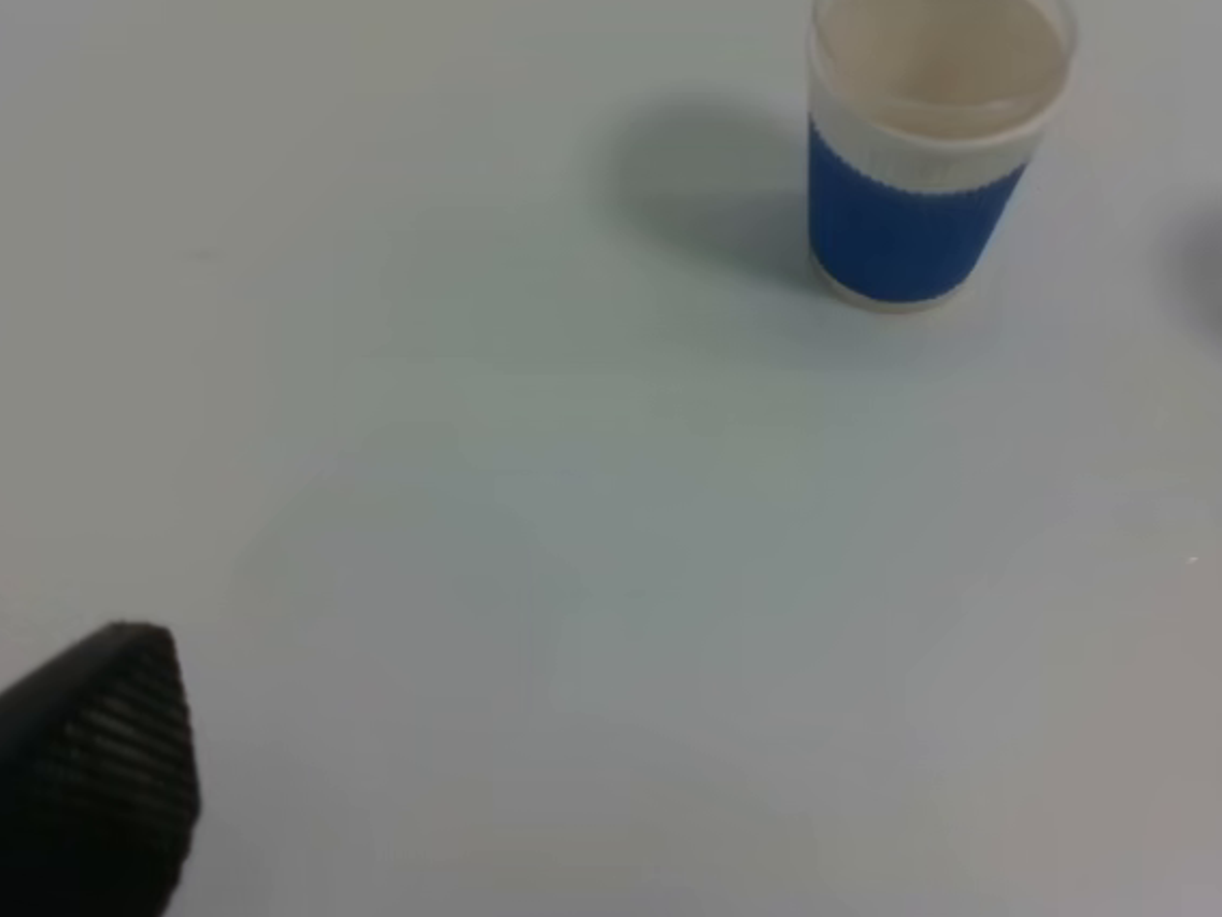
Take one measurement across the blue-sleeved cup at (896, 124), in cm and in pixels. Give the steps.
True size ~ 6.1 cm
Endpoints: (812, 124), (1046, 124)
Size in pixels = 1046 - 812 = 234 px
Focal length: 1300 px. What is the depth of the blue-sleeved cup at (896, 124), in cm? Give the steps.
Distance = focal length * true size / size in pixels = 1300 * 6.1 / 234 = 33.9 cm
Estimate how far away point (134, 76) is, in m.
0.471
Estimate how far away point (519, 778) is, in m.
0.337
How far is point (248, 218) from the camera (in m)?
0.436
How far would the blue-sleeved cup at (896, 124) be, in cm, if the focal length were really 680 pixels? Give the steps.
Distance = focal length * true size / size in pixels = 680 * 6.1 / 234 = 17.7 cm
